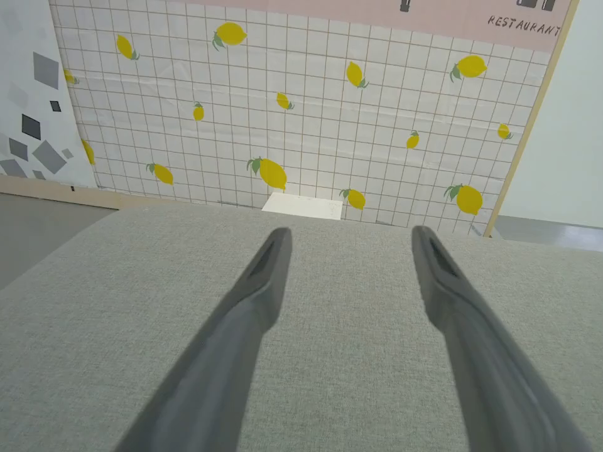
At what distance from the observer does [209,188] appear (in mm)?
1010

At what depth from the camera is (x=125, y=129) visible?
948 millimetres

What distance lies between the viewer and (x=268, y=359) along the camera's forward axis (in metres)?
0.24

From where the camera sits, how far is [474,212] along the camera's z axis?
34.77 inches

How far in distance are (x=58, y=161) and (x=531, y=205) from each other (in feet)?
5.28

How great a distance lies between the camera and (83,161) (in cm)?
103.4

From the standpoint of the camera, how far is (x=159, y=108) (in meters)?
0.90

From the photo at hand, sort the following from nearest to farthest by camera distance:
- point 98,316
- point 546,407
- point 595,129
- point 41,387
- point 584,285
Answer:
1. point 546,407
2. point 41,387
3. point 98,316
4. point 584,285
5. point 595,129

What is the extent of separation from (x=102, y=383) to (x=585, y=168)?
1332 millimetres

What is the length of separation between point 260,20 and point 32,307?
0.73 meters

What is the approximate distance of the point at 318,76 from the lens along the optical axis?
30.56 inches

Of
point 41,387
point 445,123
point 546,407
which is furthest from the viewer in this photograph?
point 445,123

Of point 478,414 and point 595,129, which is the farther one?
point 595,129

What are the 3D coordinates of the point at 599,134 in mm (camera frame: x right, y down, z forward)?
(959, -297, 856)

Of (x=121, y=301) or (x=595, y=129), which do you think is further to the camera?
(x=595, y=129)

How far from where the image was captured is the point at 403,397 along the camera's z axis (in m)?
0.21

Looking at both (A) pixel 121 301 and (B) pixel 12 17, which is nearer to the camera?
(A) pixel 121 301

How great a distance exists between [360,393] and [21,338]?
0.866 ft

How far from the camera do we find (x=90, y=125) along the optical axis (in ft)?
3.15

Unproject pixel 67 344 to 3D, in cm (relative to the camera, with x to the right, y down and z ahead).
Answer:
(-17.9, 9.1, 25.4)

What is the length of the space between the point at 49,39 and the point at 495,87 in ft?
3.84

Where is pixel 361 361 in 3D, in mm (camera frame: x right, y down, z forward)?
(45, 103, 233)

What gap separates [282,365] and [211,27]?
32.20 inches
